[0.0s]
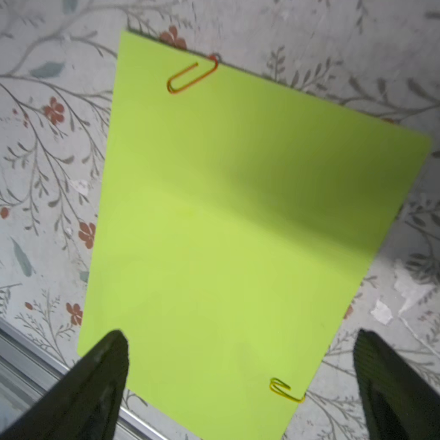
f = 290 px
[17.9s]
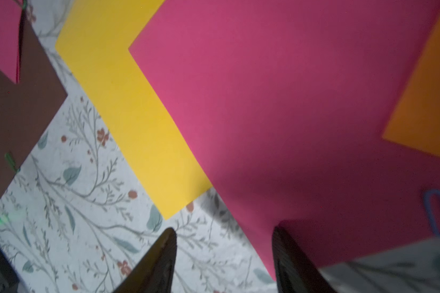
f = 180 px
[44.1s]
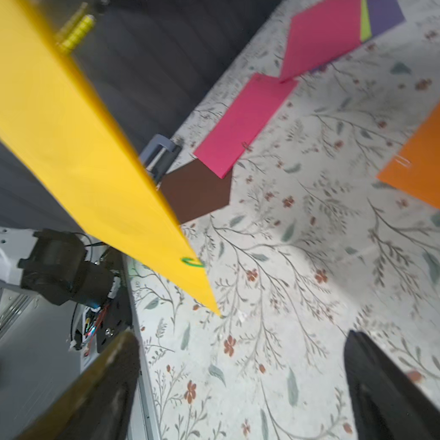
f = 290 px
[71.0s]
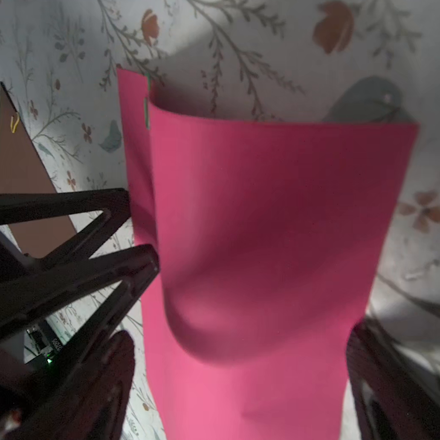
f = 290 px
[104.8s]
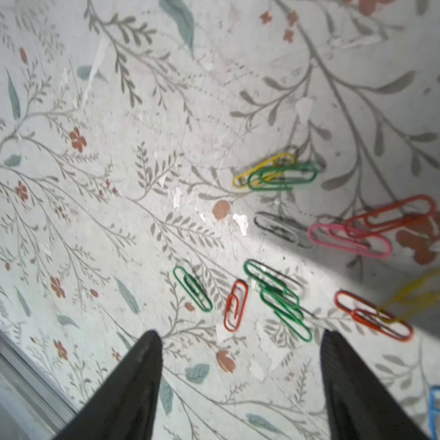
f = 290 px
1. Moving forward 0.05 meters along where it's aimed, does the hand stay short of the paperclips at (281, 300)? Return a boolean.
False
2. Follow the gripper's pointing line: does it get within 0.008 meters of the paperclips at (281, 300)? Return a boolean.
False
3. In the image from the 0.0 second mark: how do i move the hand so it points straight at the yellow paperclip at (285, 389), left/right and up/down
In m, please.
0.021 meters right / 0.079 meters down
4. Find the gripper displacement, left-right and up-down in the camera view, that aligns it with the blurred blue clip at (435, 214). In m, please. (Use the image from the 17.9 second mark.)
0.079 meters right / 0.032 meters up
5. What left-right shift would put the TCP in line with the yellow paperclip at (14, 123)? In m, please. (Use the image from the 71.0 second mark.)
0.205 meters left
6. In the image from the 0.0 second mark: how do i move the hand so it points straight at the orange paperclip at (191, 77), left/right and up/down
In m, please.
0.027 meters left / 0.070 meters up
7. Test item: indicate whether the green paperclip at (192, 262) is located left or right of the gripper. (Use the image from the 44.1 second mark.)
Left
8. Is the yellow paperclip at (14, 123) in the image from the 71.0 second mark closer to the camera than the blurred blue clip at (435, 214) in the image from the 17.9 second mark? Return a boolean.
False
